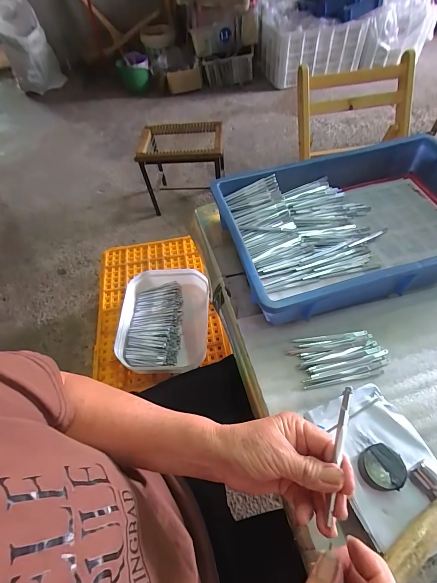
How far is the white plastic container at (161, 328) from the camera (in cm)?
78.2
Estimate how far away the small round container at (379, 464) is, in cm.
30.3
